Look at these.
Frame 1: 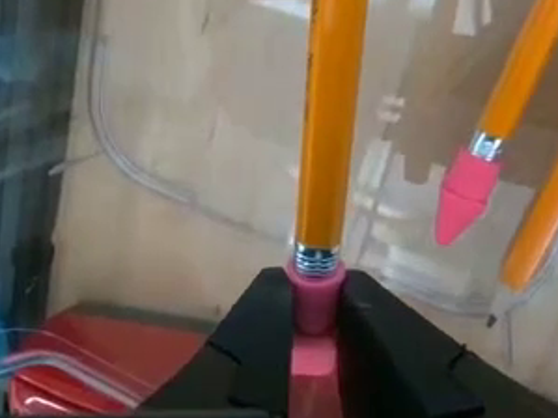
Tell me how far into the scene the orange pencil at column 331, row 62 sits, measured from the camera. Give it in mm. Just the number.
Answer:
85
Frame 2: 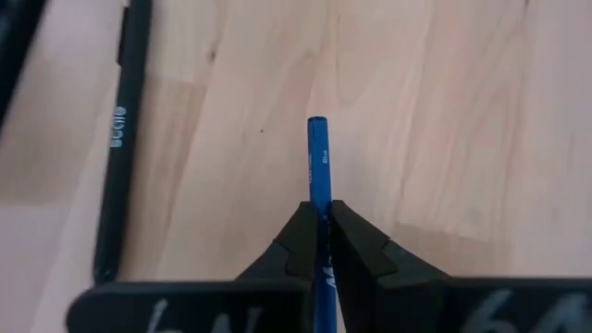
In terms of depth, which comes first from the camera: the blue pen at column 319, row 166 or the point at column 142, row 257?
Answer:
blue pen at column 319, row 166
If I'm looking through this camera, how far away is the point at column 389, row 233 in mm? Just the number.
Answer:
123
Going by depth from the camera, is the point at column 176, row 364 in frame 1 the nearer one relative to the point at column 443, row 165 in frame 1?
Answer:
no
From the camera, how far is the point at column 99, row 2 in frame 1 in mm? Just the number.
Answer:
178
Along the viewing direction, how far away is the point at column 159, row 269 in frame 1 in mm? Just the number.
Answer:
204
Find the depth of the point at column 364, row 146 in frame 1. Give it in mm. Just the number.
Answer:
164
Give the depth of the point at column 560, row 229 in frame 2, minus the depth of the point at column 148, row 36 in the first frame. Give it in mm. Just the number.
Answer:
-57
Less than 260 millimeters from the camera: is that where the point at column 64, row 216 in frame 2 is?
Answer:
yes
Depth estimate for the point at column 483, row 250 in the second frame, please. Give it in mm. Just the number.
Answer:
120
